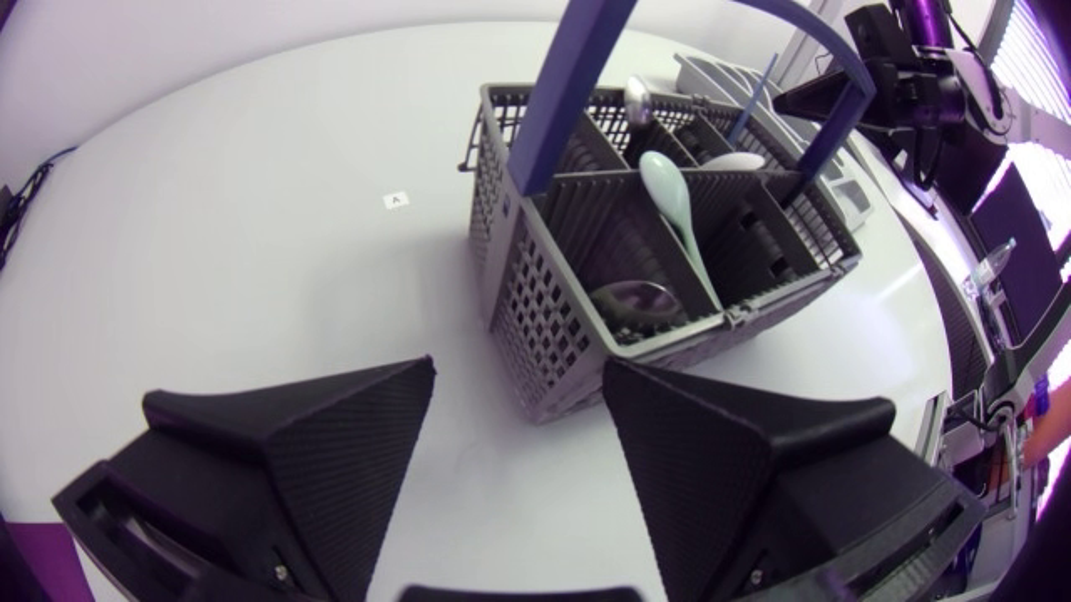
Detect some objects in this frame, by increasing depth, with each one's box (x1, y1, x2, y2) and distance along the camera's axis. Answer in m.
metal spoon: [639, 150, 715, 298], 0.152 m
metal spoon: [624, 75, 653, 129], 0.191 m
white spoon: [701, 152, 765, 171], 0.194 m
gray cutlery basket: [459, 85, 860, 423], 0.203 m

